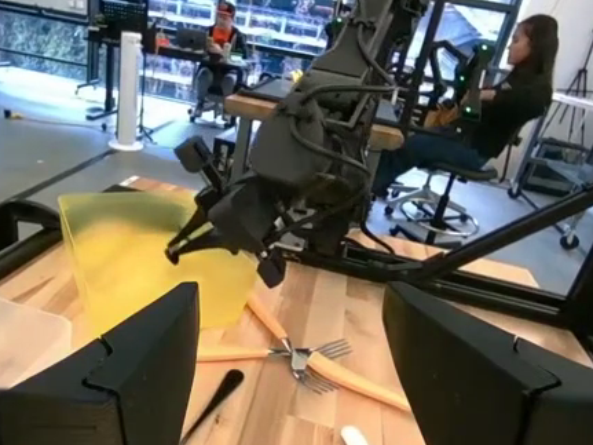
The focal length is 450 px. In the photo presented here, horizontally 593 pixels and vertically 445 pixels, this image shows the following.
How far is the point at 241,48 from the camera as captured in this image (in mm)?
4199

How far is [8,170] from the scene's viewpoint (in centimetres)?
268.6

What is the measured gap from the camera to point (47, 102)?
406.3cm

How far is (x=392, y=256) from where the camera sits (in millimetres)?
712

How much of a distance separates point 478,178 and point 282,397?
7.738 ft

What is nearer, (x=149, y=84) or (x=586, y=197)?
(x=586, y=197)

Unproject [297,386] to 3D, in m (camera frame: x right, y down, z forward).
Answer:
(0.000, 0.163, 0.443)

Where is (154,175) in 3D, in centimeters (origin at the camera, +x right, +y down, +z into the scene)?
(-100.8, -33.2, 307.7)

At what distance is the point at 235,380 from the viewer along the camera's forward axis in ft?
1.408

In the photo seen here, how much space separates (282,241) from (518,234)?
32.3 cm

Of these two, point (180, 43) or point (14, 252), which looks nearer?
point (14, 252)

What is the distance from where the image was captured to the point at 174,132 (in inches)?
161.23

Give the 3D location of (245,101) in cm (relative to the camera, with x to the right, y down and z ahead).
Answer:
(-22.4, -52.2, 191.4)

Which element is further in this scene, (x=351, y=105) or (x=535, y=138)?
(x=535, y=138)

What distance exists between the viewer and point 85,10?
14.222ft

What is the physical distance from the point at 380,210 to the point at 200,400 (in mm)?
2816

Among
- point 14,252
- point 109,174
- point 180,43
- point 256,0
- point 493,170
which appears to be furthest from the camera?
point 256,0

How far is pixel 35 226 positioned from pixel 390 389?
511mm

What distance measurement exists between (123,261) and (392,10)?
1.495ft

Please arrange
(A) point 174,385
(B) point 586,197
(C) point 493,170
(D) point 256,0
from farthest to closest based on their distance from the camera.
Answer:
(D) point 256,0, (C) point 493,170, (B) point 586,197, (A) point 174,385

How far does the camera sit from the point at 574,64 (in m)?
4.388

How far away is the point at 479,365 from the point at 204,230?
1.452ft

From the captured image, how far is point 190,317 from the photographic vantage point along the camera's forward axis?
0.302ft
